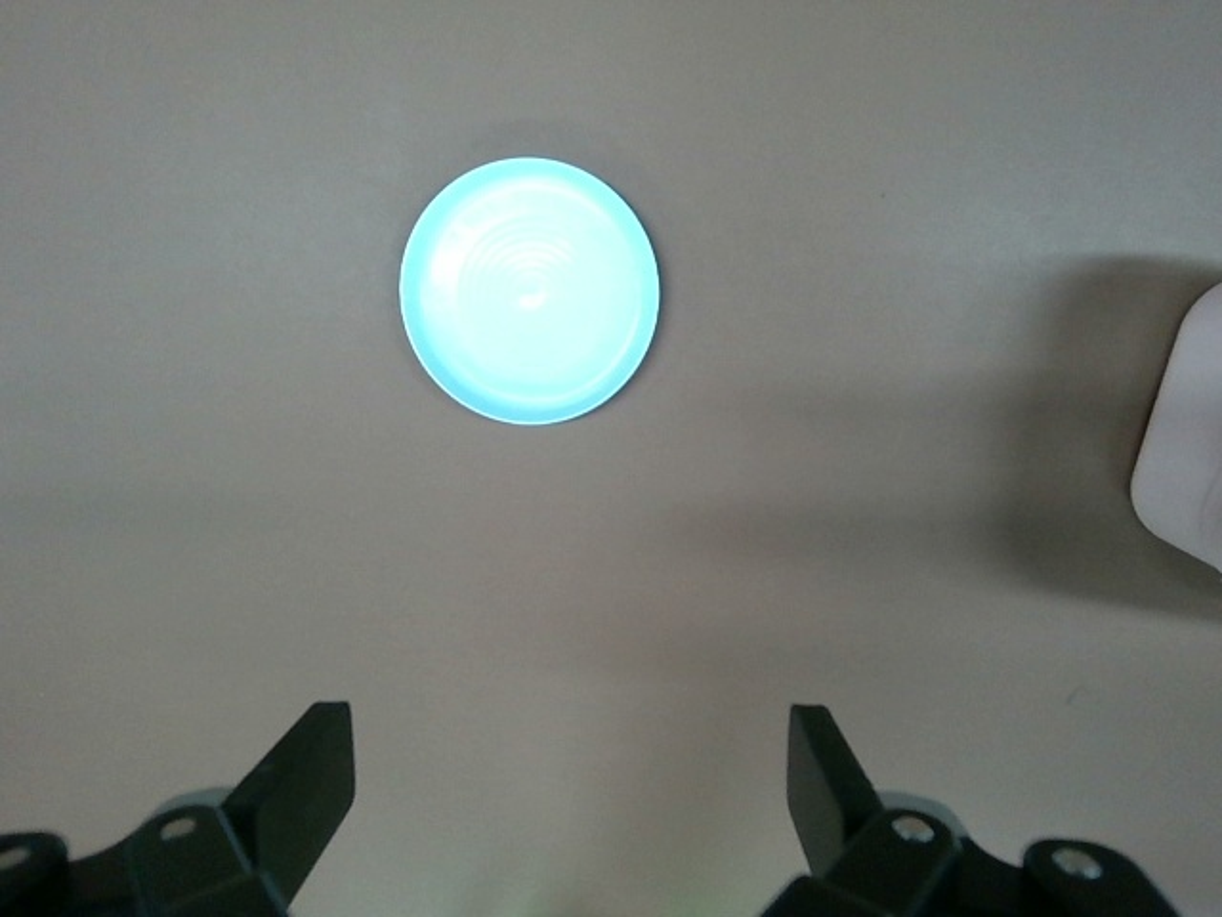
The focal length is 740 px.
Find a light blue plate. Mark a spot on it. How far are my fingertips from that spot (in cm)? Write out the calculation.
Where the fingertips would meet: at (570, 746), depth ≈ 16.4 cm
Light blue plate: at (527, 281), depth ≈ 54.0 cm
Ahead = object depth - fingertip depth = 54.0 - 16.4 = 37.6 cm
Right of the fingertips ≈ -5.5 cm
Down from the fingertips ≈ -19.7 cm
Distance = √(ahead² + right² + down²) = √(37.6² + (-5.5)² + (-19.7)²) = 42.8 cm
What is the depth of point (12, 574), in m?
0.617
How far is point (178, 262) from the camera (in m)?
0.558
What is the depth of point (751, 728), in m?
0.612
